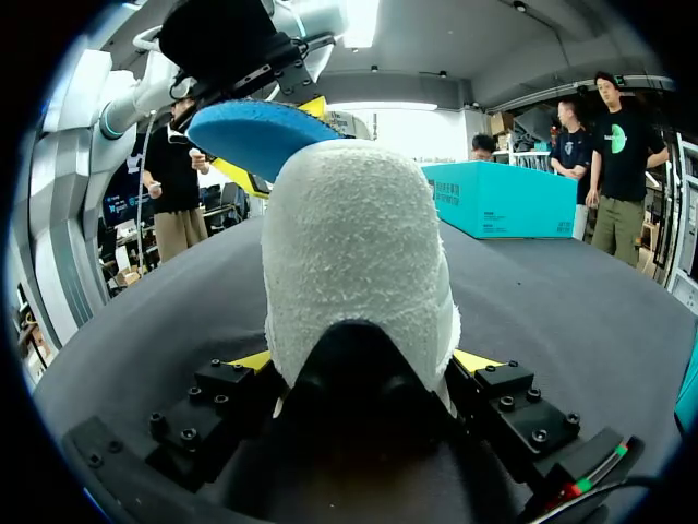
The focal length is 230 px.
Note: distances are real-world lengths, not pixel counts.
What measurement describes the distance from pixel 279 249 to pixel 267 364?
0.05 meters

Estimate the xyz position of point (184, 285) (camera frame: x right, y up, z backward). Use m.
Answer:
(-0.263, -0.024, -0.255)

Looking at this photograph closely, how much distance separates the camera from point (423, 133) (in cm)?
385.6

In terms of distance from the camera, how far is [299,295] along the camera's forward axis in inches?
2.57

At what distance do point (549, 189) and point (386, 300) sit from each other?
1.599ft

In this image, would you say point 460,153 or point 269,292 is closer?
point 269,292

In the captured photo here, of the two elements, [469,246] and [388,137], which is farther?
[388,137]

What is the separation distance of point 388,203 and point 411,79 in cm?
524.4

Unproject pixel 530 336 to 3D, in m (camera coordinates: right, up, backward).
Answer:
(0.125, -0.052, -0.136)

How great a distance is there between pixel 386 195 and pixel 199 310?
0.24 m

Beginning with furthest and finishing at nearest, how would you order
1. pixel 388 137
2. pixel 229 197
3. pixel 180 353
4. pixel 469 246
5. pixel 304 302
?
pixel 388 137
pixel 229 197
pixel 469 246
pixel 180 353
pixel 304 302

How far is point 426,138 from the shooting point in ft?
12.71

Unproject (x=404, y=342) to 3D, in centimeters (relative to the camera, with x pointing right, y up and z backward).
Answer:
(1.1, -2.2, -6.7)

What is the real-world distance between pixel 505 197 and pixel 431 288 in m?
0.38

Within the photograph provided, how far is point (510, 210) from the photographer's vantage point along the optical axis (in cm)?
35.4

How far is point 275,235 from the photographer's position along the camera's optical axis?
6.7cm

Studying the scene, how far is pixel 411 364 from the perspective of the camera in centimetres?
6.8

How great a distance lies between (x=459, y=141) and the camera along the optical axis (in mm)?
3850

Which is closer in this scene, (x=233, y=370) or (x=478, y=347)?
(x=233, y=370)

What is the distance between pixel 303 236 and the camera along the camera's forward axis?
0.06 metres

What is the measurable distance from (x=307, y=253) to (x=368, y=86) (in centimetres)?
509.9

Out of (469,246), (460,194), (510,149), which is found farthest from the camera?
(510,149)

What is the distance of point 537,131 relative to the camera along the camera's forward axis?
2065mm
